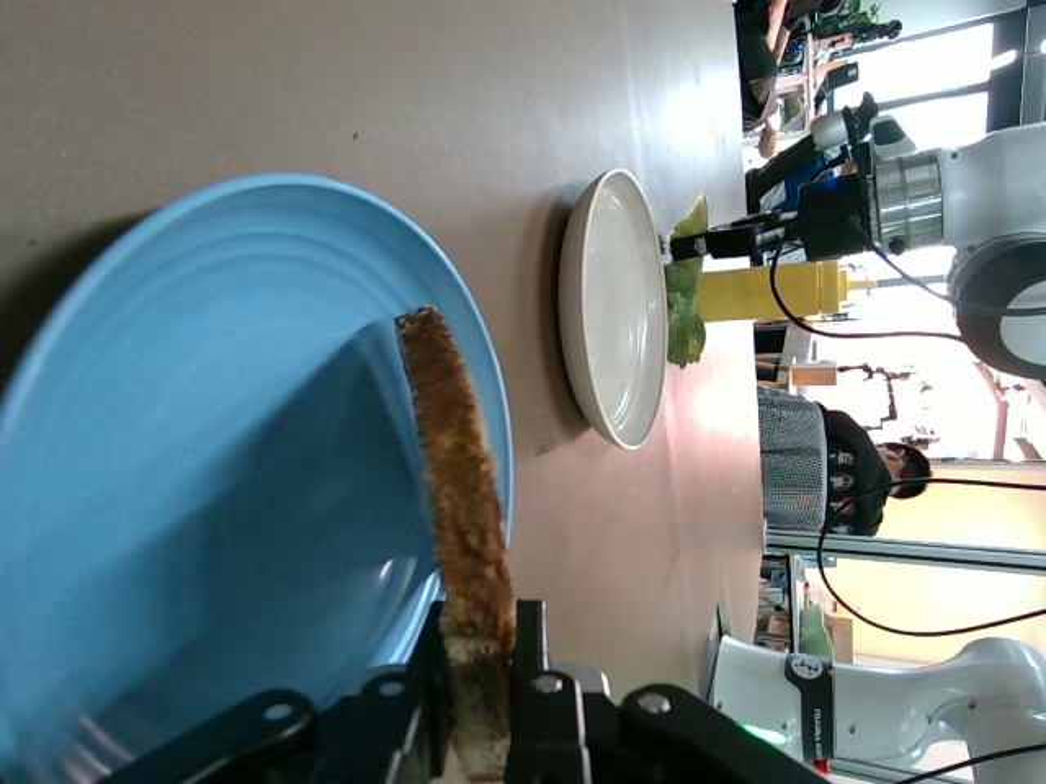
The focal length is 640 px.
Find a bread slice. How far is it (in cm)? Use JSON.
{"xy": [478, 621], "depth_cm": 12.5}
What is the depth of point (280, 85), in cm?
20.1
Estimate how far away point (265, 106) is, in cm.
19.5
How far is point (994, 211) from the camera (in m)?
0.501
